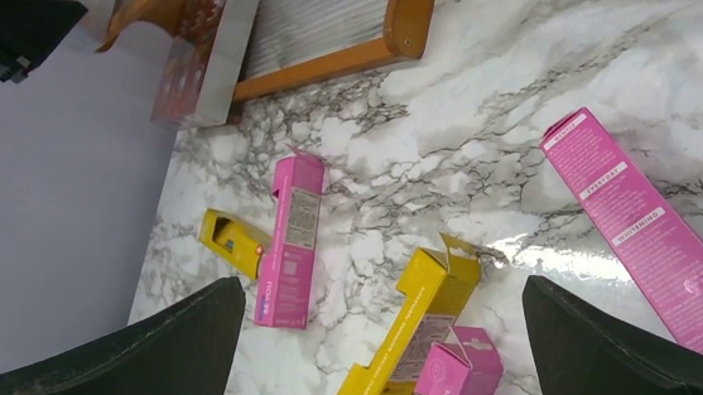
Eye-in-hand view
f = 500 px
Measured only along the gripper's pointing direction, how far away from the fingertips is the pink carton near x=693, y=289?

3.1 cm.

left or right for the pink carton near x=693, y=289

Right.

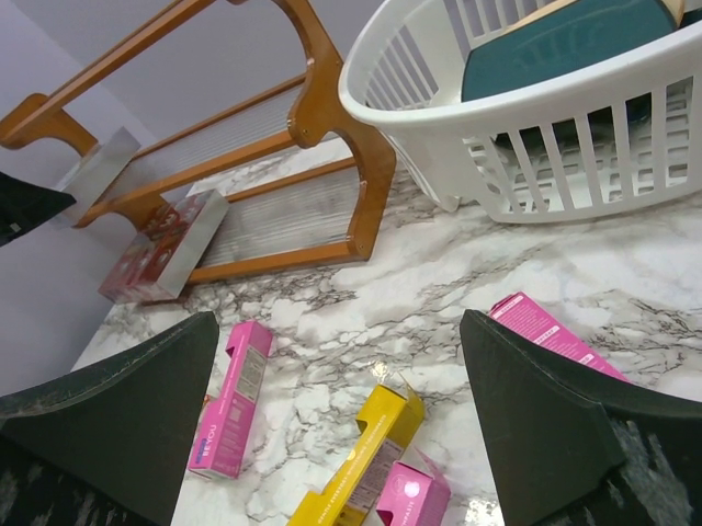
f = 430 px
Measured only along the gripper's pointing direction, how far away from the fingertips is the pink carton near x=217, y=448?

4.6 cm.

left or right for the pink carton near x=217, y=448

Left.

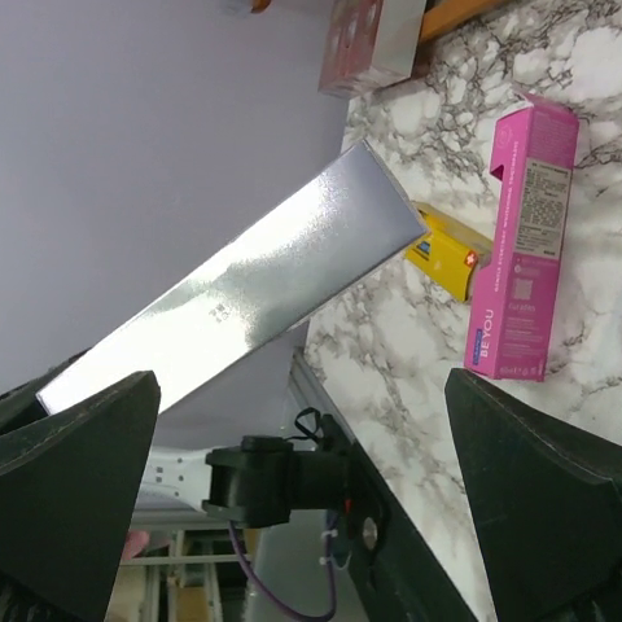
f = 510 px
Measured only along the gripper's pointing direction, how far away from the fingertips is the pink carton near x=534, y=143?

17.9 cm.

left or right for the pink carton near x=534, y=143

Right.

